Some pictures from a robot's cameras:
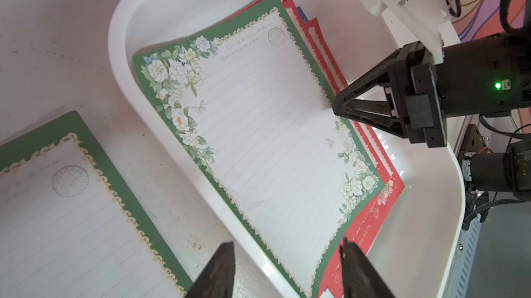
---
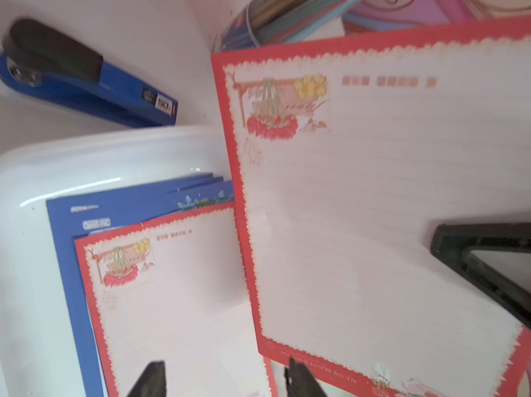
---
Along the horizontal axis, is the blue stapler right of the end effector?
nope

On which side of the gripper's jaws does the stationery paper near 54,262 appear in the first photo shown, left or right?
left

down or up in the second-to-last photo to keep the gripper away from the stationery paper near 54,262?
up

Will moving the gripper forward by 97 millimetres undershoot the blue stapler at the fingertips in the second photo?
yep

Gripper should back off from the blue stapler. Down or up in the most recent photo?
down

